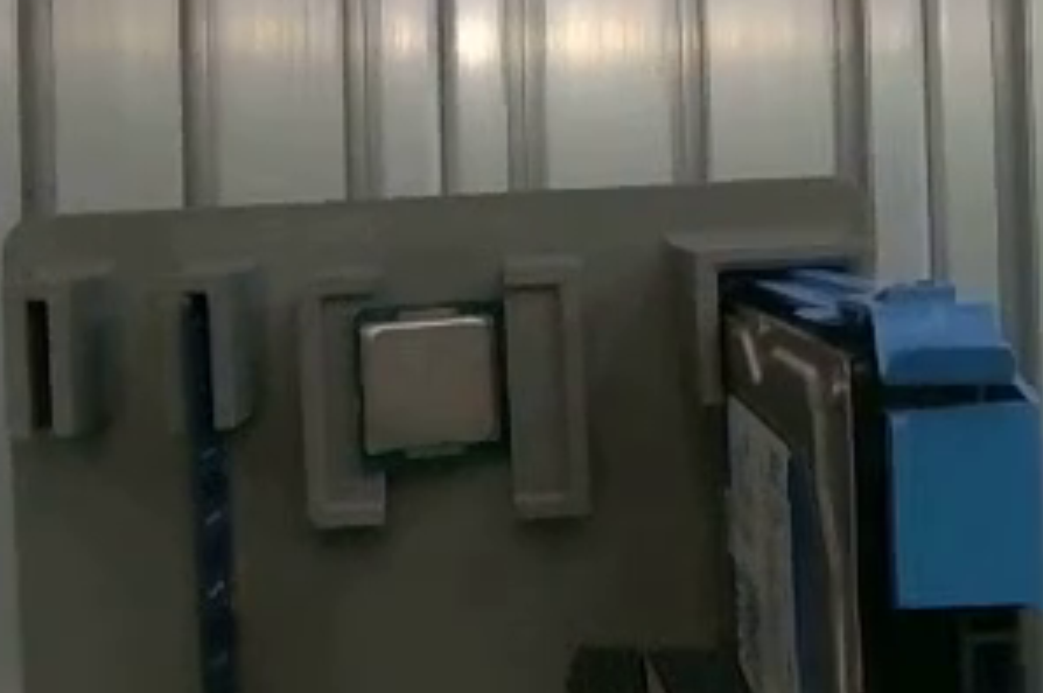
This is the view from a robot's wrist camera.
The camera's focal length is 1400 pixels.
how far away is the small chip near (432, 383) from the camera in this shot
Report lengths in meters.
approx. 0.321 m
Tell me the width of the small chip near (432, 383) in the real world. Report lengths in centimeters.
approx. 3.2 cm
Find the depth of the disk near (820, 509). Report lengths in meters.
approx. 0.201 m
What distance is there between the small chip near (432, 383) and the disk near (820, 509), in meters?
approx. 0.137 m
